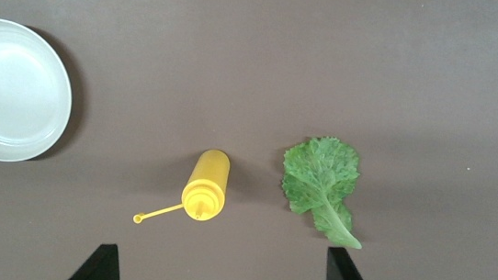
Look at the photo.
Input: If the lettuce leaf were in the middle of the frame, which direction, right or left, would the camera turn to put the yellow squeeze bottle at (x=203, y=195) there instead?
Output: left
Input: Would a leftward swipe starting at the yellow squeeze bottle at (x=203, y=195), as seen by the camera, head toward the lettuce leaf?
Output: no
